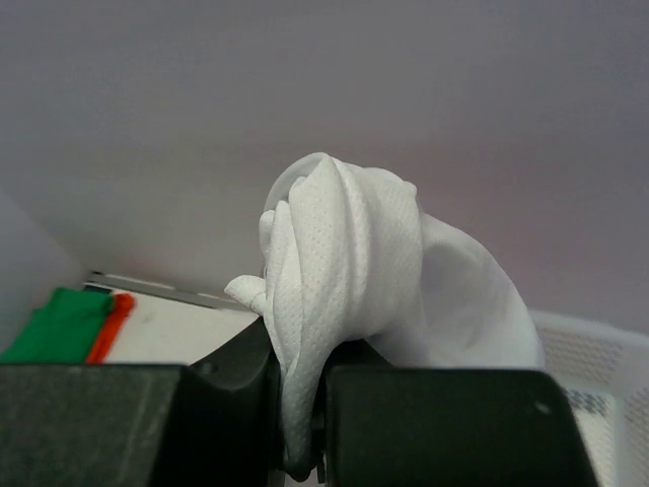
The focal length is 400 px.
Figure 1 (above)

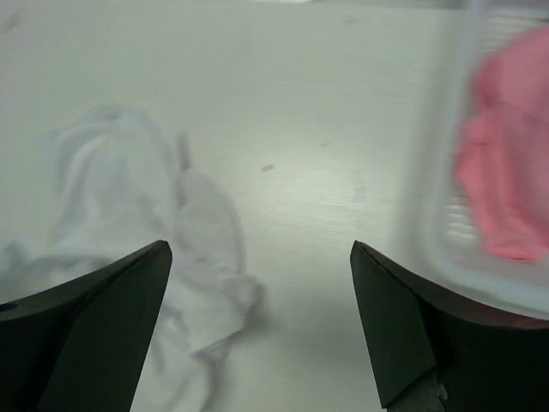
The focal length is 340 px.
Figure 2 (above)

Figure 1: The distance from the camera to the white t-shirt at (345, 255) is 9 cm.
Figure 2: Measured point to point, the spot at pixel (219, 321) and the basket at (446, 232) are 26 cm apart.
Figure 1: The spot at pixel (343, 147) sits 44 cm from the camera.
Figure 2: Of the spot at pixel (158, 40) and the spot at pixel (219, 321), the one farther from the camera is the spot at pixel (158, 40).
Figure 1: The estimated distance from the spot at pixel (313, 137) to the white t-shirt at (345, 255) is 38 cm.
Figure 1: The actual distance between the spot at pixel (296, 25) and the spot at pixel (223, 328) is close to 58 cm.
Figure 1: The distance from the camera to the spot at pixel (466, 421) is 3 cm.
